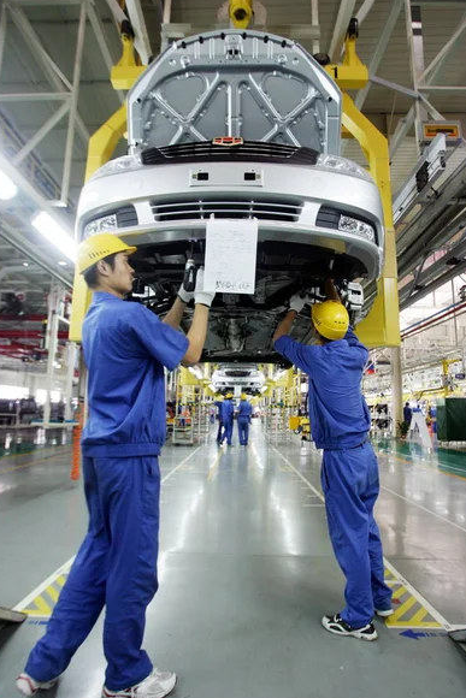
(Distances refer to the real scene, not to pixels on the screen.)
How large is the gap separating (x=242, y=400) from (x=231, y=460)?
383 cm

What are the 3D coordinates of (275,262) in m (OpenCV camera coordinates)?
(0.23, -0.48, 2.19)

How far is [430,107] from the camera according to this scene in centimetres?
388

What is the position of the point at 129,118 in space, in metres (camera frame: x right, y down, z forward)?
(-0.64, -1.42, 2.43)

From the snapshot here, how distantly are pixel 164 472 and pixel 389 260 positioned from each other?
19.3 ft

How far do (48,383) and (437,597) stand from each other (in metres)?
7.81

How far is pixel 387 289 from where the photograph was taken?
2.45 m

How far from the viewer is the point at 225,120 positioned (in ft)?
7.78

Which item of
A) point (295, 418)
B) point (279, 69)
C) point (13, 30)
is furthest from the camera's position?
point (295, 418)

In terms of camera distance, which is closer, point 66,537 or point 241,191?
point 241,191

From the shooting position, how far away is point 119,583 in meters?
1.41

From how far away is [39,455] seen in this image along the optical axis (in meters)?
9.26

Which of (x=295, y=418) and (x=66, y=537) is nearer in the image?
(x=66, y=537)

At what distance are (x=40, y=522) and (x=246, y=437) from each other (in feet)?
29.8

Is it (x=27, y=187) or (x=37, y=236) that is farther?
(x=37, y=236)

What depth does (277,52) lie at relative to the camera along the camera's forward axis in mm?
2302

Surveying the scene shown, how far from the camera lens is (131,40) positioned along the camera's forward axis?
3379mm

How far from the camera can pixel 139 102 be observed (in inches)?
94.8

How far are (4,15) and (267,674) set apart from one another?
6110mm

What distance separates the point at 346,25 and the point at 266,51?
2.13 meters

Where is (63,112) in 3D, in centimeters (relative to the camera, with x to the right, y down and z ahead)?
(-191, -266, 444)

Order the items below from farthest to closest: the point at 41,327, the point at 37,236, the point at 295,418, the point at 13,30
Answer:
the point at 41,327, the point at 295,418, the point at 37,236, the point at 13,30

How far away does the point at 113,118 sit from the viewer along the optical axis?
2.84 m
